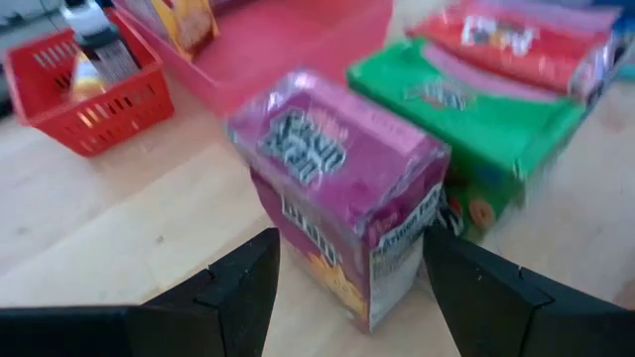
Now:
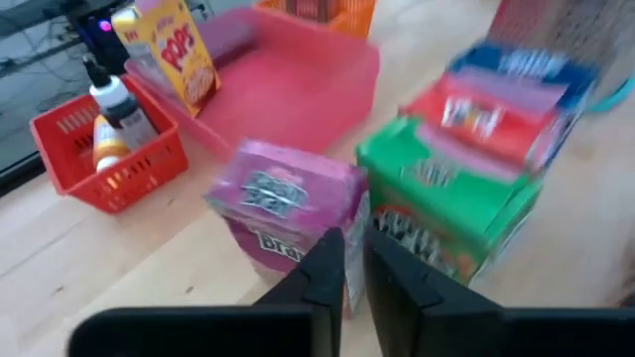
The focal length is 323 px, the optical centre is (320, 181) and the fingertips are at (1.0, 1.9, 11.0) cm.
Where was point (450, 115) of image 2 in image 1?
[471, 33]
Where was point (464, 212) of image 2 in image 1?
[487, 139]
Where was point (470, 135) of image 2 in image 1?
[497, 54]
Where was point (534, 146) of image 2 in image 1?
[581, 67]
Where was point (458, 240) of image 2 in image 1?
[472, 180]
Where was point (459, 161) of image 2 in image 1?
[480, 84]
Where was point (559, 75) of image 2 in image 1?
out of view
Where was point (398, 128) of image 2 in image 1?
[400, 49]
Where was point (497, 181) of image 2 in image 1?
[530, 106]
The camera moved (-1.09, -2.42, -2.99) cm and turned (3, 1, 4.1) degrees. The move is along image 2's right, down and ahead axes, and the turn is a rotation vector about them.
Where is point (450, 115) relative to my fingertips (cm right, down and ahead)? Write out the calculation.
In image 1: (471, 33)
Lens distortion: small
With the camera's turn undone = (471, 33) rotated by (-3, -1, -4.1) degrees = (451, 44)
Shift in y = 44 - 115 = -71 px
Pixels from centre = 44 - 181 = -137 px
Depth = (focal length * move down - pixels from centre * move ahead) / shift = (323 * (-2.42) - (-137) * (-2.99)) / (-71) = (-781.66 - 409.63) / (-71) = -1191.29 / (-71) = 16.8 cm
Right of the camera ~ 6.9 cm
Down from the camera ~ -3.5 cm
Offset = (right, down, depth) - fingertips = (6.9, -3.5, 16.8) - (1.0, 1.9, 11.0) = (5.9, -5.4, 5.8) cm
Between the fingers? no
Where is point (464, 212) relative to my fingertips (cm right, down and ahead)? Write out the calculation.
In image 1: (487, 139)
Lens distortion: small
With the camera's turn undone = (487, 139) rotated by (-3, -1, -4.1) degrees = (476, 145)
Shift in y = 145 - 212 = -67 px
Pixels from centre = 145 - 181 = -36 px
Depth = (focal length * move down - pixels from centre * move ahead) / shift = (323 * (-2.42) - (-36) * (-2.99)) / (-67) = (-781.66 - 107.64) / (-67) = -889.3 / (-67) = 13.3 cm
Right of the camera = (x - centre x) * depth / focal length = (464 - 320) * 13.3 / 323 = 5.9 cm
Down from the camera = (y - centre y) * depth / focal length = (212 - 181) * 13.3 / 323 = 1.3 cm
Offset = (right, down, depth) - fingertips = (5.9, 1.3, 13.3) - (1.0, 1.9, 11.0) = (4.9, -0.6, 2.3) cm
Between the fingers? no
